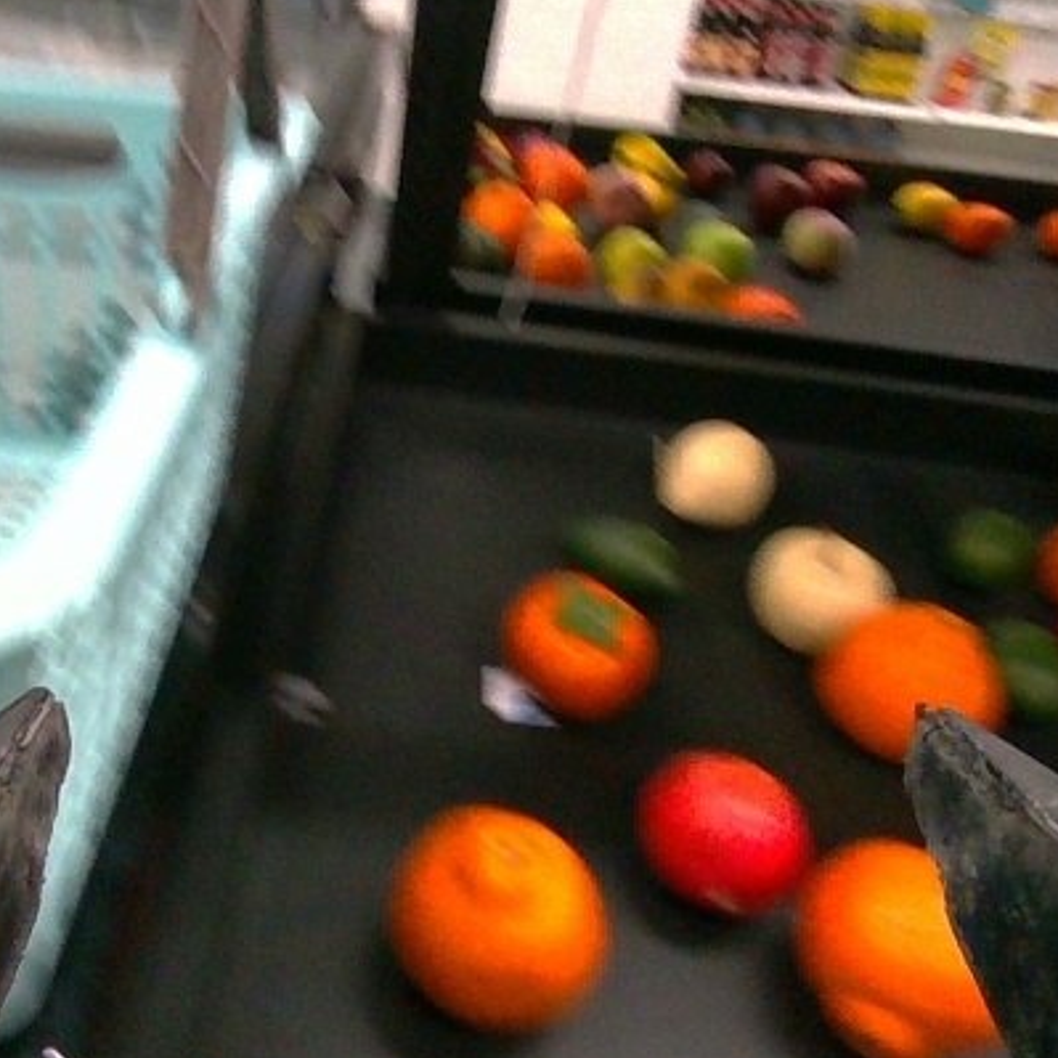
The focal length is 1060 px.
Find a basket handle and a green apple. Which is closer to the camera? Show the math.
Basket handle: pixel (229, 49), depth ~ 26.3 cm
Green apple: pixel (714, 239), depth ~ 128.5 cm
Depths: 26.3 < 128.5
Answer: basket handle
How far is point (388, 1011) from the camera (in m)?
0.484
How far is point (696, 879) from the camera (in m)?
0.529
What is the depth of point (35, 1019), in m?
0.351
